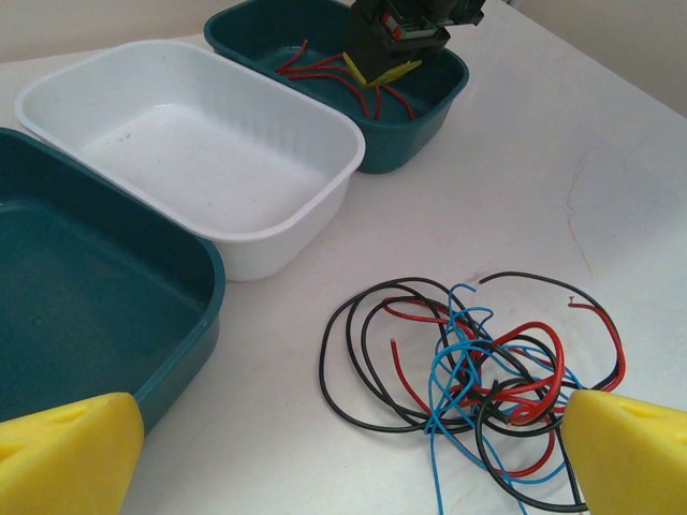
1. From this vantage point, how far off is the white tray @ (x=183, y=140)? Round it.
About 39 cm.
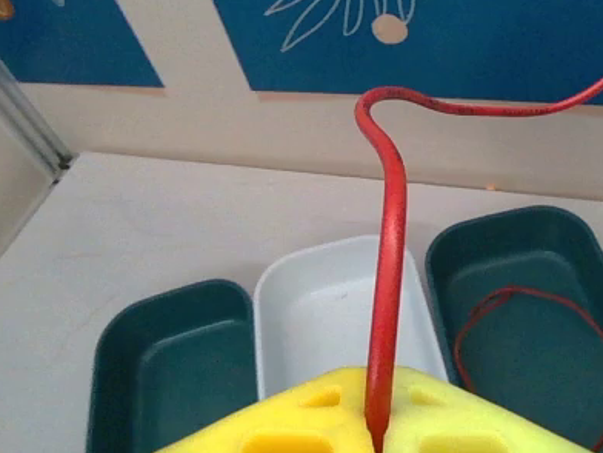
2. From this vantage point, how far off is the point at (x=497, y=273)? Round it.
About 62 cm.
